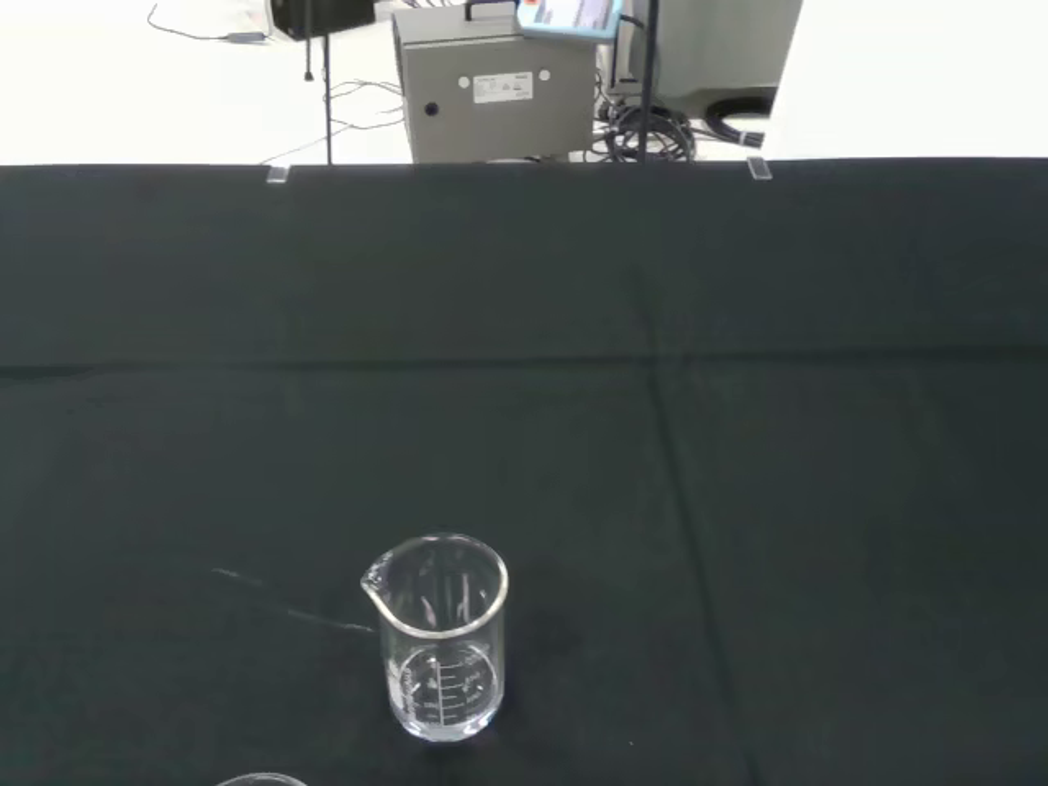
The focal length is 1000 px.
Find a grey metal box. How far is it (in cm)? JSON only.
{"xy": [490, 102], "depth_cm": 201.7}
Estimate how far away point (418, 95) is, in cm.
198.2
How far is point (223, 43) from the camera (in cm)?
289.1
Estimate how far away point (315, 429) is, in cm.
73.6
